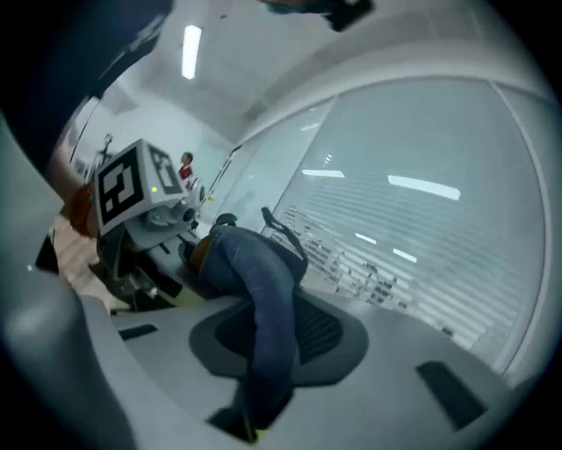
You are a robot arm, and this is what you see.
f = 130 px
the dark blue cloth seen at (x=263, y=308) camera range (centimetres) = 8
